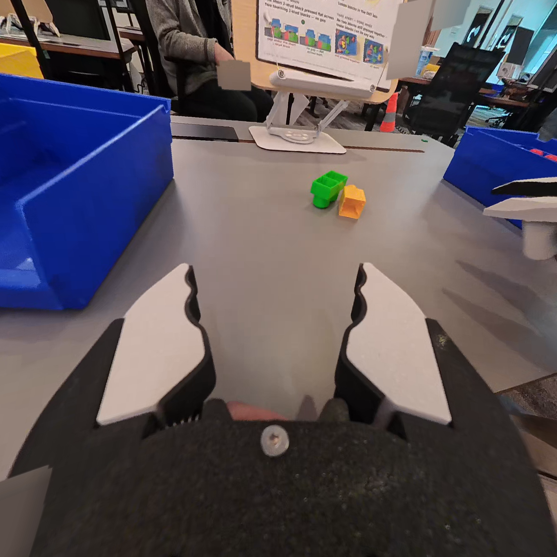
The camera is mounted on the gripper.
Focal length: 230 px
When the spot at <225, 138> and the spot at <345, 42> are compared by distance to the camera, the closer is the spot at <345, 42>.
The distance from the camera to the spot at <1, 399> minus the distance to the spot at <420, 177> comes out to -38.1 cm.
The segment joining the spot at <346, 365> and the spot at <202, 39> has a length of 171.8 cm.
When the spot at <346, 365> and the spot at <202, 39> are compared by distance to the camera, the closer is the spot at <346, 365>.
